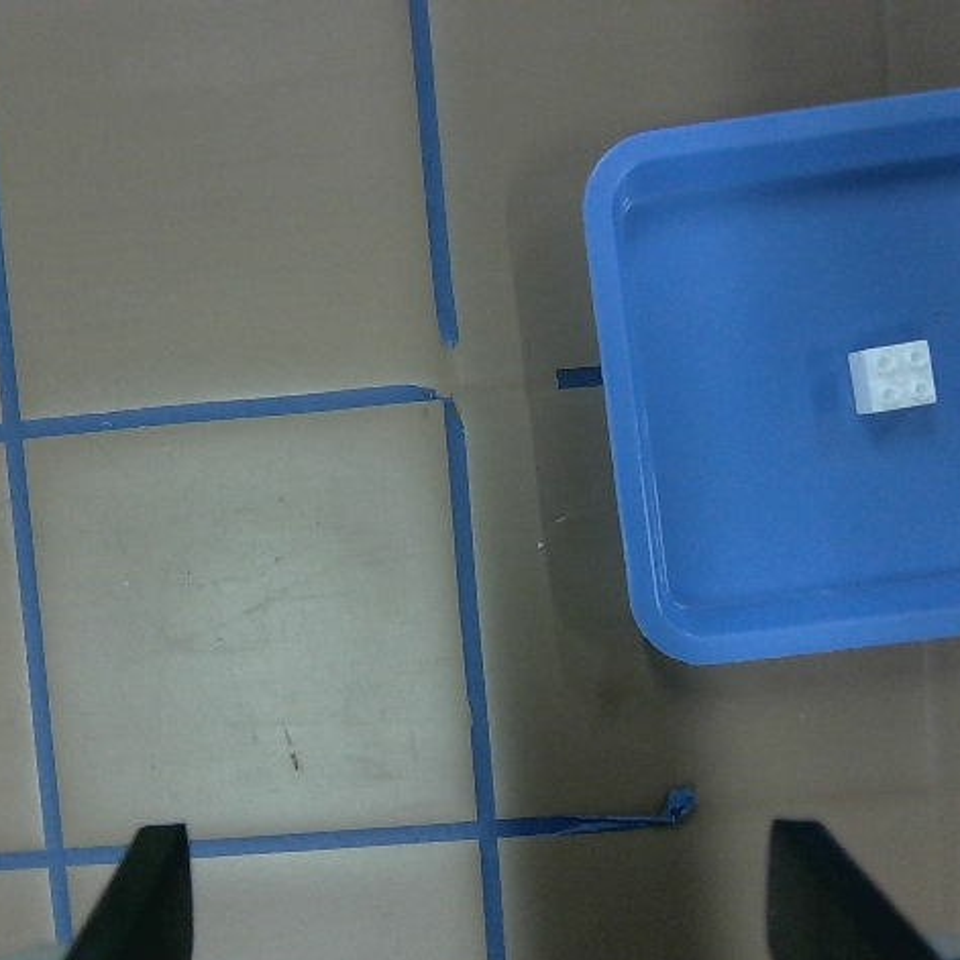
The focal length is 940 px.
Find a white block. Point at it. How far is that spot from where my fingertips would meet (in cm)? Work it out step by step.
Where the fingertips would meet: pixel (484, 831), depth ≈ 16.0 cm
White block: pixel (891, 378), depth ≈ 47.4 cm
Forward = object depth - fingertip depth = 47.4 - 16.0 = 31.4 cm
Right of the fingertips ≈ 22.8 cm
Down from the fingertips ≈ -11.4 cm
Total distance = sqrt(forward^2 + right^2 + down^2) = sqrt(31.4^2 + 22.8^2 + (-11.4)^2) = 40.4 cm
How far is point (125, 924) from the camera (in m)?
0.115
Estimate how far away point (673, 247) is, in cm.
49.5
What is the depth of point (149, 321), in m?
0.515
